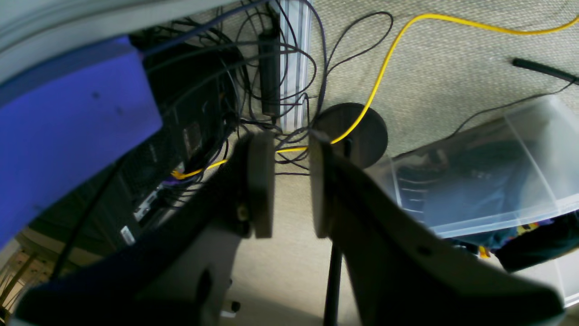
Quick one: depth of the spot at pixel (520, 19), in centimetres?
47.3 cm
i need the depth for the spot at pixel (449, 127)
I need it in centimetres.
63.7 cm
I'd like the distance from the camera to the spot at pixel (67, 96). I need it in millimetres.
92 mm
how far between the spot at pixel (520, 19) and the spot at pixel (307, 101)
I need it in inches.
18.1 in
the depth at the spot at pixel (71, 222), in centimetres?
36.4 cm
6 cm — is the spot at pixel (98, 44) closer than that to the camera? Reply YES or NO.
NO
